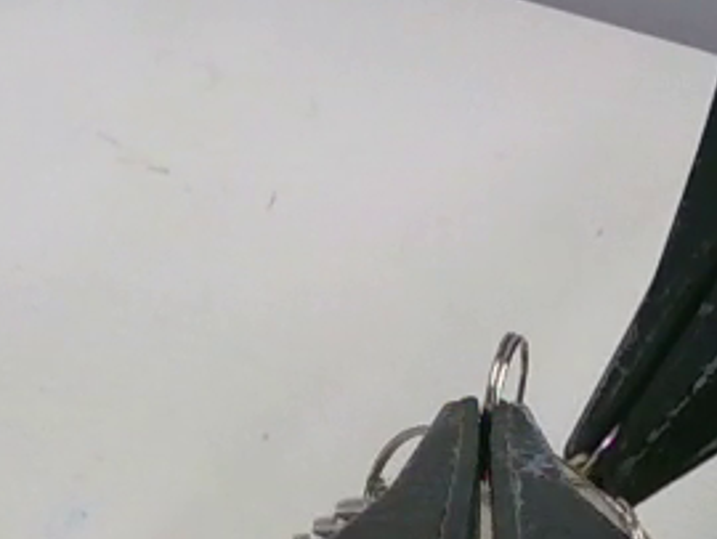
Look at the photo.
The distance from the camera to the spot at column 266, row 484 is 427mm.
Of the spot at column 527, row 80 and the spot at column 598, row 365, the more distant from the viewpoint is the spot at column 527, row 80.
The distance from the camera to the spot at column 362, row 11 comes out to 727mm.
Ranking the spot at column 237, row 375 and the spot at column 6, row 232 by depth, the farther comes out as the spot at column 6, row 232.
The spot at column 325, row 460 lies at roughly 436mm from the camera.
